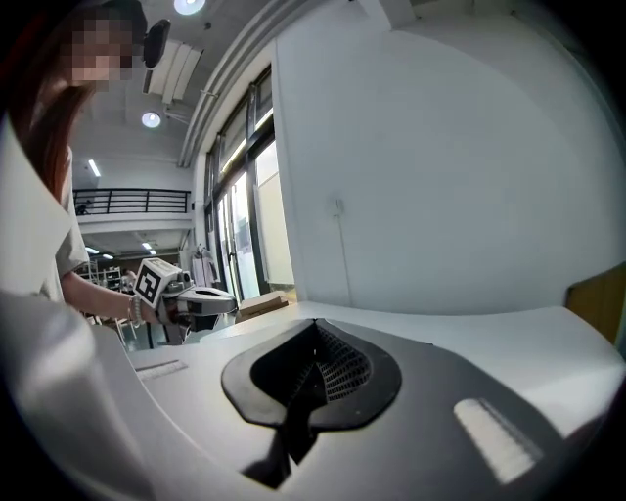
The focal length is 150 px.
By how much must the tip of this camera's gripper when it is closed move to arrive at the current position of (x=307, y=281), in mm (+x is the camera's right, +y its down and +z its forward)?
(-27, 181, 829)

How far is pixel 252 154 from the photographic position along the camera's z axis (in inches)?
76.48

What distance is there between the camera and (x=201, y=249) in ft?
8.864

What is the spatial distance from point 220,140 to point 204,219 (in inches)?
94.28

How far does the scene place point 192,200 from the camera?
3950 mm

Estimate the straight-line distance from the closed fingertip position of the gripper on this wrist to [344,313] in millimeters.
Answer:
584

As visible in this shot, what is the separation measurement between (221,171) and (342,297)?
339.3 cm

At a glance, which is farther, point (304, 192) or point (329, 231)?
point (304, 192)

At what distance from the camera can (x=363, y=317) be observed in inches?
20.97

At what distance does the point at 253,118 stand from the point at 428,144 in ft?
9.405

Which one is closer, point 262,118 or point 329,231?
point 329,231

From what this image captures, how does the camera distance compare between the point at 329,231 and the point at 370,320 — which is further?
the point at 329,231

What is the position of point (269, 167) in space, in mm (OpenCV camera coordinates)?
(-550, -983, 1710)

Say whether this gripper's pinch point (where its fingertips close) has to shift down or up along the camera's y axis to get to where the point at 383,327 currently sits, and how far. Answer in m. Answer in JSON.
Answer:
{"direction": "down", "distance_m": 0.220}

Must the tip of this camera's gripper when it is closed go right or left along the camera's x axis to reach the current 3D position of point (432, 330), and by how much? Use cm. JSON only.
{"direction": "right", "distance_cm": 35.6}

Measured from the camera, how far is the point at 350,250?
0.735 m

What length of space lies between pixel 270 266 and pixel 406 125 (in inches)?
70.43

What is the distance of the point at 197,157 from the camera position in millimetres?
3873

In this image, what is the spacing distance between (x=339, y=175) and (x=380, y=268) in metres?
0.517

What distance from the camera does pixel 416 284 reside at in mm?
540

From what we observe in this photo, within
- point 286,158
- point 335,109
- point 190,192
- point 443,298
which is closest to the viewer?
point 443,298

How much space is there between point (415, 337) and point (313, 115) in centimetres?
126.3

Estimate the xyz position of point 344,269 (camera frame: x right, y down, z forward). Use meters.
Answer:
(0.169, 0.129, 0.761)

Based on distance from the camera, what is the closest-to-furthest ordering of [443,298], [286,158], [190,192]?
[443,298] → [286,158] → [190,192]

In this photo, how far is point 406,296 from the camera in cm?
56.4

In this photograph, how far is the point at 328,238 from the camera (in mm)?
817

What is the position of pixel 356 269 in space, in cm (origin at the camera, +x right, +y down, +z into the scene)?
(22.0, 12.3, 72.0)
